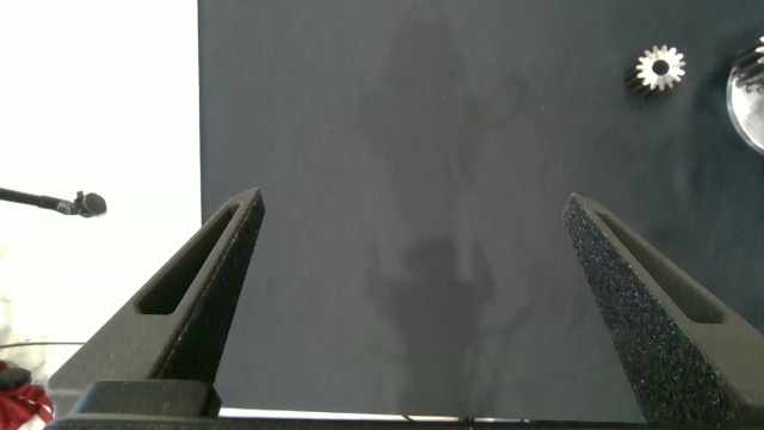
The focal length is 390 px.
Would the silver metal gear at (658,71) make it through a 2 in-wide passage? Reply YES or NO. YES
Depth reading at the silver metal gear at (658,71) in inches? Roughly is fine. approx. 15 in
